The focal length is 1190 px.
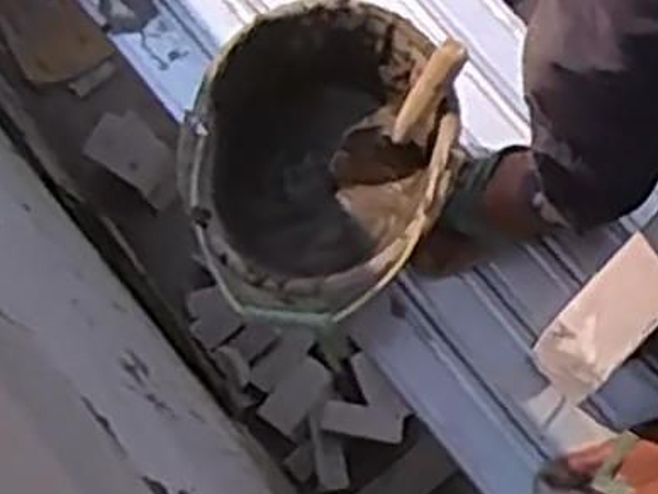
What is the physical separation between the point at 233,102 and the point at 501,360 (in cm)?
39.0

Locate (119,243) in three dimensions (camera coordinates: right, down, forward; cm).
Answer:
(-48.9, -0.7, 280.5)

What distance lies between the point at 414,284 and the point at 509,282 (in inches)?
4.05

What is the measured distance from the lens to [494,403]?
1246 millimetres

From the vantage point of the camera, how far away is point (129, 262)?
109.22 inches

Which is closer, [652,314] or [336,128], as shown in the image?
[652,314]

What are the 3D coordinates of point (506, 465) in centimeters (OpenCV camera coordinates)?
(18.4, 22.8, 122.4)

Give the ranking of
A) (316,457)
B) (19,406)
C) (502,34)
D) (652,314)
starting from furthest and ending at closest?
(316,457), (502,34), (652,314), (19,406)

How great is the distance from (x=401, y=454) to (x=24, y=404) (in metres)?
2.227

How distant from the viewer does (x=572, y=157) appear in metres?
1.060

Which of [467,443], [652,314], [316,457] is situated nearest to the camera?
[652,314]

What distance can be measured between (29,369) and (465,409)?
637mm

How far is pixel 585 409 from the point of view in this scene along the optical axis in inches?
48.07

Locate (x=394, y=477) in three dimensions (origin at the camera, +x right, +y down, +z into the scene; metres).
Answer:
(0.158, 0.556, 2.846)

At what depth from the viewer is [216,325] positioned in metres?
2.867

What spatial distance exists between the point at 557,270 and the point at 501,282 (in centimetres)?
6.2

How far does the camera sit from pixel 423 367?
125.5cm

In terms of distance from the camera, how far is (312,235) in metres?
1.277

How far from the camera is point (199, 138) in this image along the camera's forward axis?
112.9 cm

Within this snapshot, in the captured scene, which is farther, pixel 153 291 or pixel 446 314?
pixel 153 291

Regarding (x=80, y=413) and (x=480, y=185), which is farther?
(x=480, y=185)

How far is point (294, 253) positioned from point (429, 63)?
0.275 meters

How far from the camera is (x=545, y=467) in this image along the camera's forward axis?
3.994 feet
